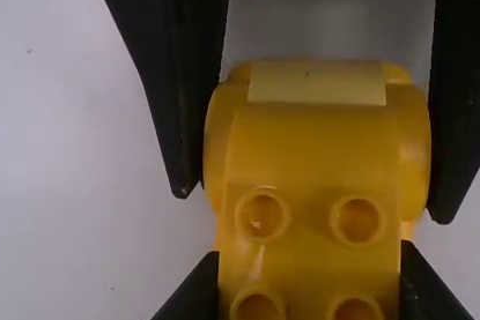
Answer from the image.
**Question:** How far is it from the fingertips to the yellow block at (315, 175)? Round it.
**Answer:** 3 cm

